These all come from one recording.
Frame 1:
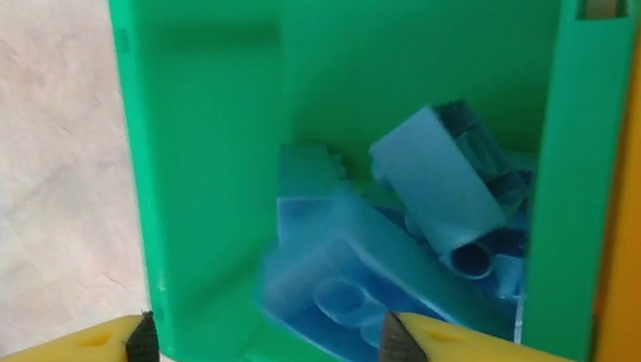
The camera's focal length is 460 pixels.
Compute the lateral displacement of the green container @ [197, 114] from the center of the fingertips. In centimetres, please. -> 2.3 cm left
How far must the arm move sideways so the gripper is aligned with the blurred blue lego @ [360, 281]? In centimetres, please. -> 2.3 cm right
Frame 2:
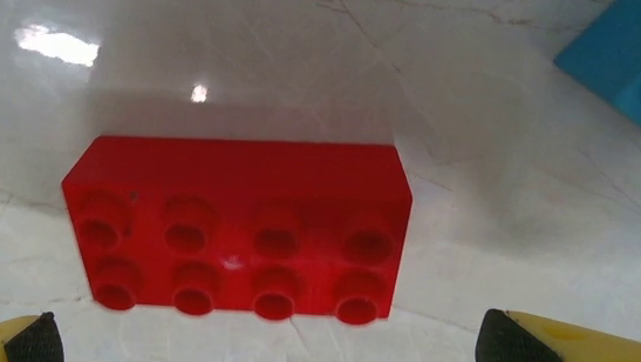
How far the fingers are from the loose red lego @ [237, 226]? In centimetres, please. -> About 2.5 cm
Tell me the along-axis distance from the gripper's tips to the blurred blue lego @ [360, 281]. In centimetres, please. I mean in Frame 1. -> About 2.1 cm
